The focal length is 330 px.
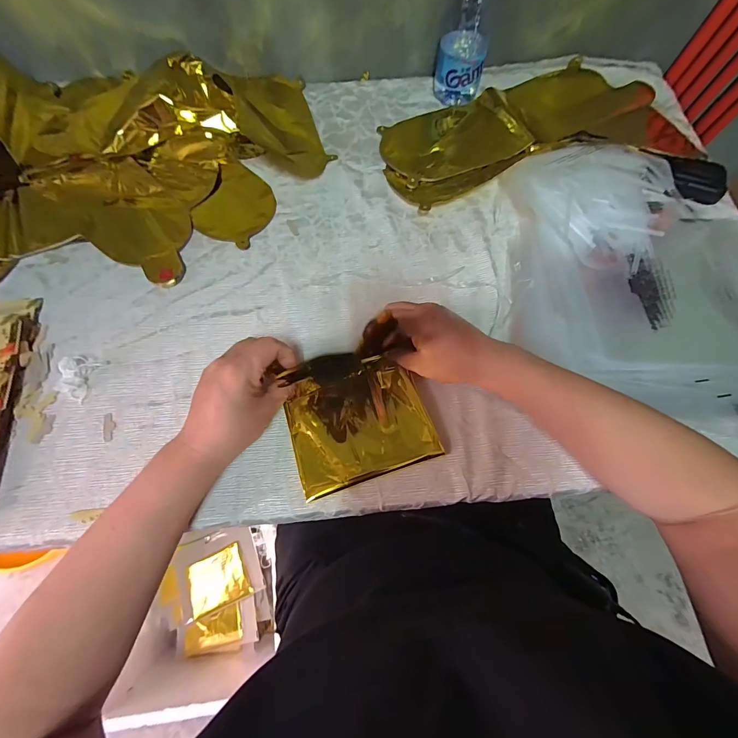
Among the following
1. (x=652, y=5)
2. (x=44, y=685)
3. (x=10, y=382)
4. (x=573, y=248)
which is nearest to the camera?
(x=44, y=685)

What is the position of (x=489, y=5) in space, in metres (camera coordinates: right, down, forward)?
(0.165, -0.496, 0.449)

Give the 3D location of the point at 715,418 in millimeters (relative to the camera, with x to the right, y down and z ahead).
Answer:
(335, 48, 317)

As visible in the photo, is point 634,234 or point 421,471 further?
point 634,234

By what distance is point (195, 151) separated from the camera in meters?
0.434

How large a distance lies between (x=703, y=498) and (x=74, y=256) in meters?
0.633

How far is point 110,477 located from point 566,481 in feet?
1.371

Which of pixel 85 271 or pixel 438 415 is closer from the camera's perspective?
pixel 438 415

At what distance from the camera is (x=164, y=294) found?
37.9 cm

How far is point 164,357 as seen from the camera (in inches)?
13.82

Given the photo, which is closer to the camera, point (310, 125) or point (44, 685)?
point (44, 685)

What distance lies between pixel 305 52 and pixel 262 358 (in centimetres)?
48.3

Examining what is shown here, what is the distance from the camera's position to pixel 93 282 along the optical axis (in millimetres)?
381

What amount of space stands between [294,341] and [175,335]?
0.128m

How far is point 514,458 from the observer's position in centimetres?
31.5

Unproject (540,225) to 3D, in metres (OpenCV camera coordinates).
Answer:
(0.206, -0.171, 0.393)

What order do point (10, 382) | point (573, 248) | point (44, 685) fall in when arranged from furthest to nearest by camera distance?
point (573, 248) > point (10, 382) > point (44, 685)

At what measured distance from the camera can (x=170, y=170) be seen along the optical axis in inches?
16.68

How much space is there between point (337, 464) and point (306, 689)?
0.487 ft

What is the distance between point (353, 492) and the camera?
29.9cm

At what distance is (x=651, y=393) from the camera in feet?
1.062

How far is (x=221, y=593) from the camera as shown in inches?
30.91

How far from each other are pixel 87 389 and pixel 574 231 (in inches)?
21.71
